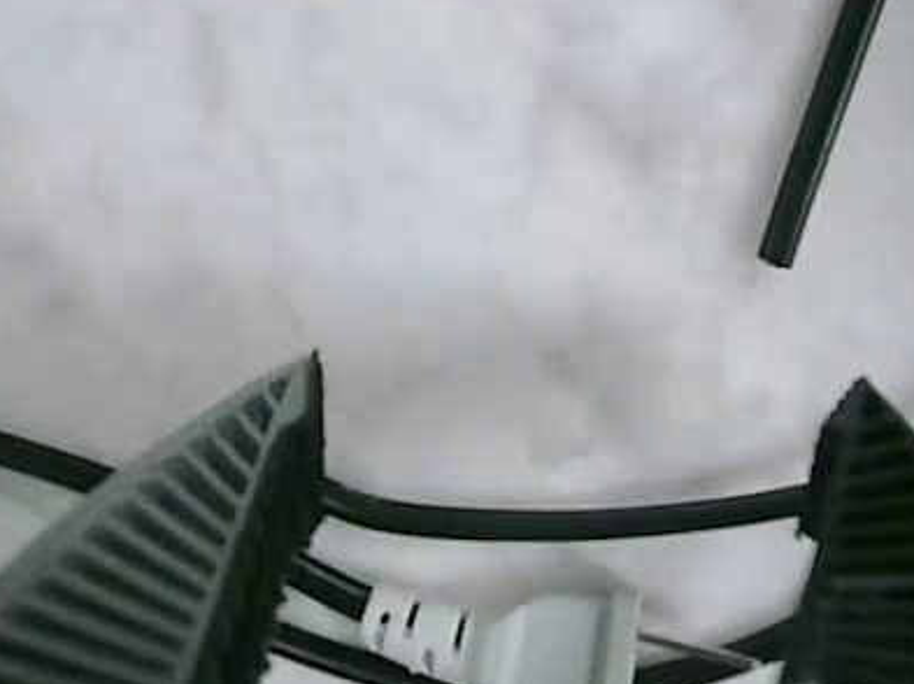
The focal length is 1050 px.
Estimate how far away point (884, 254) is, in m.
0.14
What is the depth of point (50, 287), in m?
0.15
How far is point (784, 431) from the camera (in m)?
0.14
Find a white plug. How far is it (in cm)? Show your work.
Position in the image: (552, 661)
Opposite edges: (409, 668), (634, 674)
Span in the image = sqrt((634 - 409)^2 + (674 - 668)^2) = 225 px
True span ≈ 3.1 cm
Depth = focal length * true span / span in the image = 1050 * 3.1 / 225 = 14.5 cm
